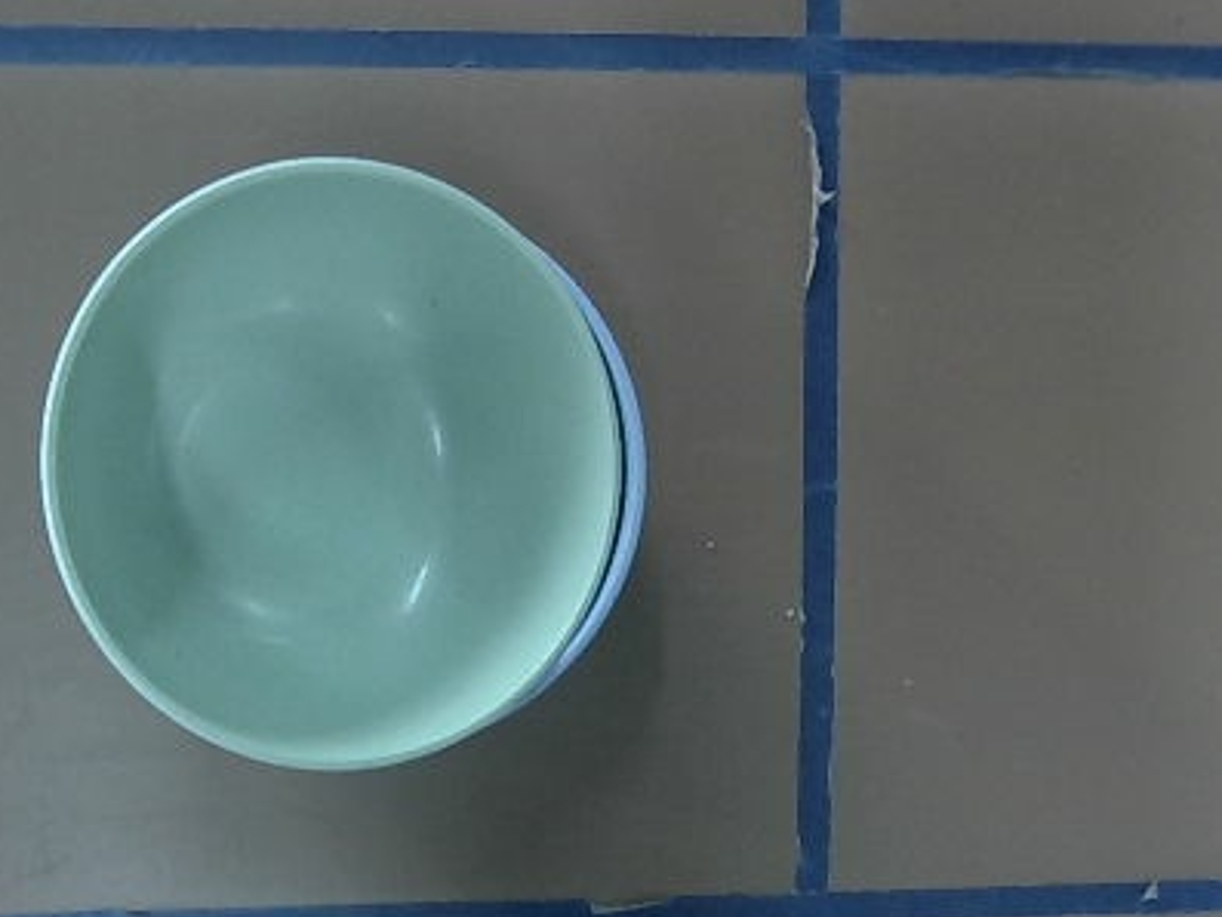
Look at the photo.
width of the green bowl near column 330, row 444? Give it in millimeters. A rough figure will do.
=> 134
